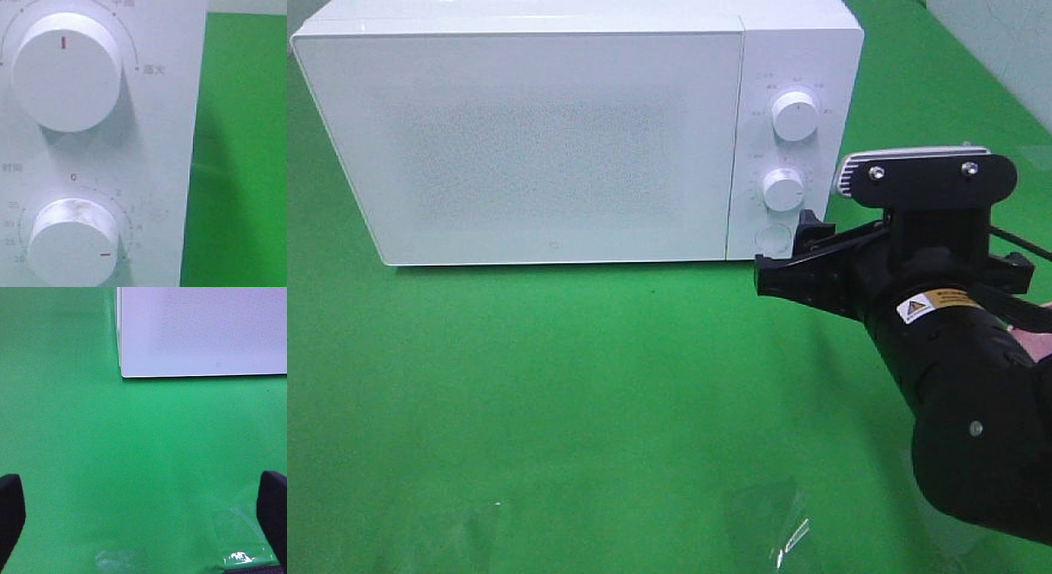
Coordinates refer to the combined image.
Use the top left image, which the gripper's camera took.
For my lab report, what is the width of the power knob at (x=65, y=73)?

~3.5 centimeters

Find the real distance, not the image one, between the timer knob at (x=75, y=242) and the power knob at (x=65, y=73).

~6.8 centimeters

